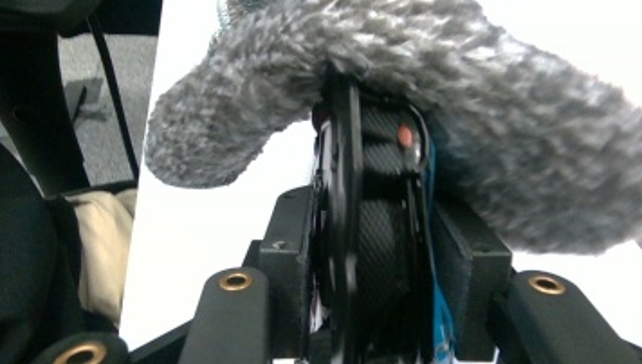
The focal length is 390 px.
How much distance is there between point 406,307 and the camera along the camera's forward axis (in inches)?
3.05

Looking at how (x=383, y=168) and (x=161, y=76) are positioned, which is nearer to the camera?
(x=383, y=168)

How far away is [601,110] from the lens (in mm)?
82

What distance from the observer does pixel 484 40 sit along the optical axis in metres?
0.083

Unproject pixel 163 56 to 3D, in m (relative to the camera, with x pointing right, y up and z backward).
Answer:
(-0.133, 0.106, -0.333)

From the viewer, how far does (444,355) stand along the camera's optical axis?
7.7 cm

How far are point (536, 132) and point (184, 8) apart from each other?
38.1cm

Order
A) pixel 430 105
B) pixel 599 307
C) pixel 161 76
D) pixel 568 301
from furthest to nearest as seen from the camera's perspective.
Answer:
pixel 161 76 > pixel 599 307 > pixel 430 105 > pixel 568 301

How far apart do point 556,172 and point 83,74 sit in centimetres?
165.4

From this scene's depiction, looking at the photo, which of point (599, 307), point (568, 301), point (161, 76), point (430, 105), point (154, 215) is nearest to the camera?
point (568, 301)

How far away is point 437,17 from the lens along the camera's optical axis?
84 millimetres

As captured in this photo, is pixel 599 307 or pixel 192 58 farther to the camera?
pixel 192 58

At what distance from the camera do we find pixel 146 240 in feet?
0.732

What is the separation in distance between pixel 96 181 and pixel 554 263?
1.178 metres

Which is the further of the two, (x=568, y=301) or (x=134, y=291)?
(x=134, y=291)

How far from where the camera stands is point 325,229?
0.082 metres

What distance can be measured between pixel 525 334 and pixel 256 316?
0.042 meters

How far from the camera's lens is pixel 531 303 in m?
0.063

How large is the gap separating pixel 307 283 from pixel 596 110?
0.070 metres

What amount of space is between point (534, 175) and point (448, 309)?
41 millimetres

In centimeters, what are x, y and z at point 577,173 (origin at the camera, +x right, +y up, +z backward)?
(5.9, 0.2, -8.9)

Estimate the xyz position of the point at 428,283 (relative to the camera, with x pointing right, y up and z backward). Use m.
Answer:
(0.021, -0.020, -0.077)

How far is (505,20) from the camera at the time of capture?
1.219 feet
